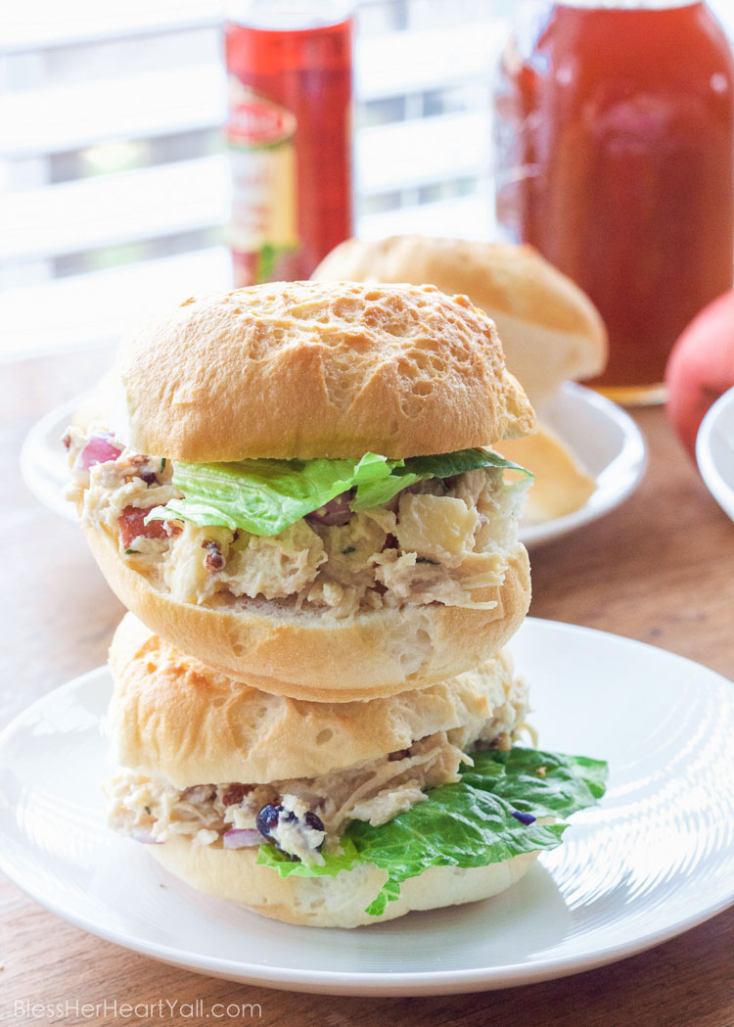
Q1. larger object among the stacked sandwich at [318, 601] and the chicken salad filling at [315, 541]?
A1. the stacked sandwich

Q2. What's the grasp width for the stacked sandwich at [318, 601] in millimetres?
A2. 89 millimetres

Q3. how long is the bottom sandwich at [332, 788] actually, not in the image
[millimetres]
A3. 106 millimetres

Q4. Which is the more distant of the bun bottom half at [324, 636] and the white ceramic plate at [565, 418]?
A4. the white ceramic plate

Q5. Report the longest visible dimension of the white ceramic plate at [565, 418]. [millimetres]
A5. 219 millimetres

